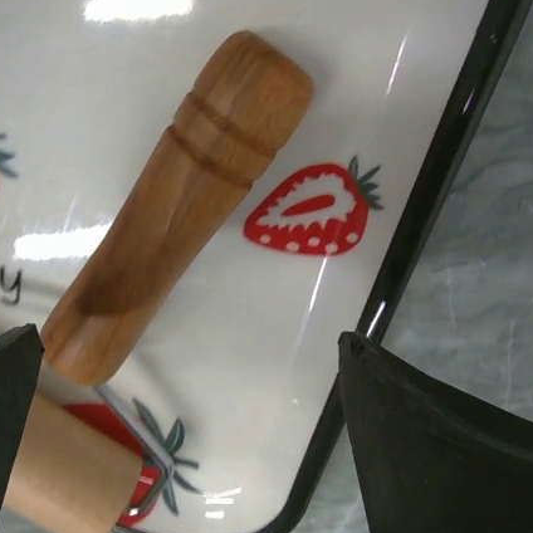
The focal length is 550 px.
Operator: How far to the side of the end effector does the handle at (241, 111) lie?
Robot: right by 0.6 inches
Operator: Looking down the gripper's axis, how far ahead of the tips is the strawberry plate at (16, 77)?
Robot: roughly 2.8 inches
Operator: Does reaching the strawberry plate at (16, 77) mean moving the hand left or right?
Robot: left
Operator: How far forward along the gripper's pointing direction does the handle at (241, 111) sit relative to the gripper's fingertips?
Robot: roughly 1.3 inches
